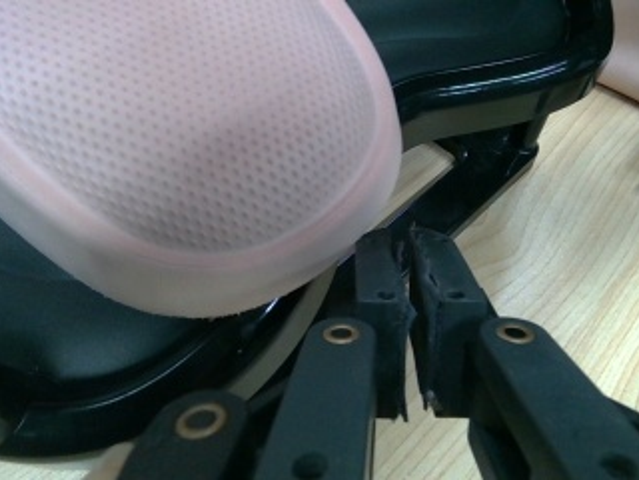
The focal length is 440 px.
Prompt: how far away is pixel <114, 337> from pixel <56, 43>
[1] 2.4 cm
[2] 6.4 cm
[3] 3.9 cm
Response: [2]

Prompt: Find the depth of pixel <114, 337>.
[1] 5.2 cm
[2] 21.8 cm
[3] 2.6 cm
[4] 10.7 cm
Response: [4]

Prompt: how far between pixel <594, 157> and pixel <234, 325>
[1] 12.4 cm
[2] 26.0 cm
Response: [2]

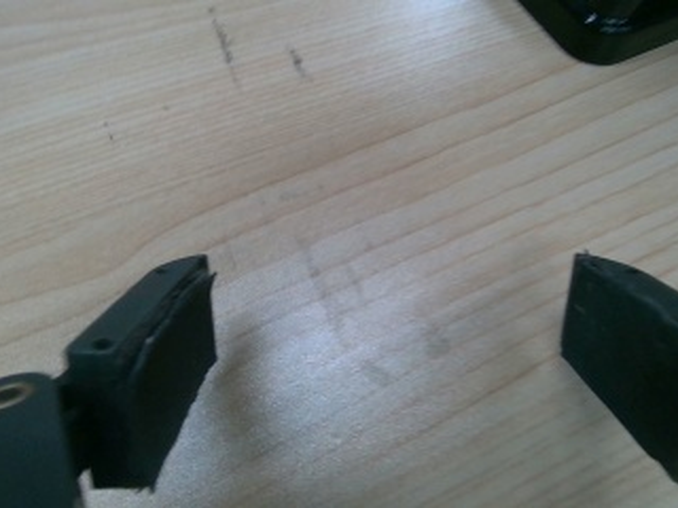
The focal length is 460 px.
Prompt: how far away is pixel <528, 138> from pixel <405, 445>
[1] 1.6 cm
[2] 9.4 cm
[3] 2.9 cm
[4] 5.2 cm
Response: [2]

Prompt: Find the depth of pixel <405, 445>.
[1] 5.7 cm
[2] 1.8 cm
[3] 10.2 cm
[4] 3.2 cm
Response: [3]

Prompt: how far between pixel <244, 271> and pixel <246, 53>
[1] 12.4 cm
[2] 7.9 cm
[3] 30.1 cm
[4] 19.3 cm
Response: [2]

